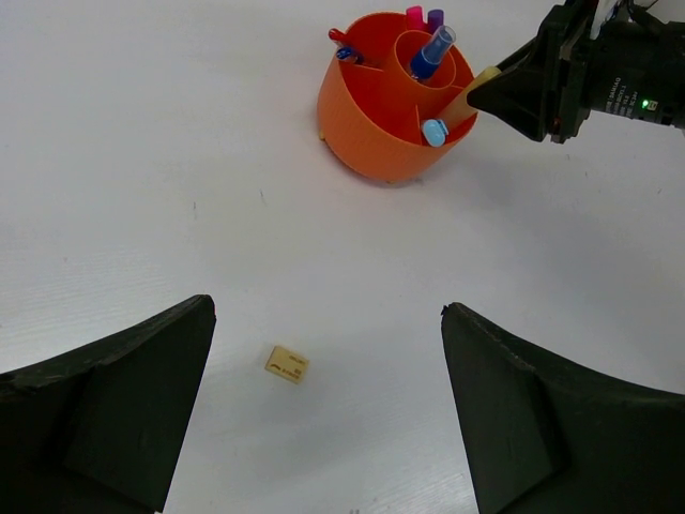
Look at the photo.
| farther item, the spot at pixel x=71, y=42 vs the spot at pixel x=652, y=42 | the spot at pixel x=71, y=42 |
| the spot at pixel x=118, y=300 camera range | 34.2 cm |
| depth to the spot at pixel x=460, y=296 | 45.7 cm |
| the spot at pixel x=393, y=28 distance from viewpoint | 41.5 cm |
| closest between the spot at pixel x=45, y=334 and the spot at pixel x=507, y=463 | the spot at pixel x=507, y=463 |
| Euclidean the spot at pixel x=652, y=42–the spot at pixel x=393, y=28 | 23.0 cm |
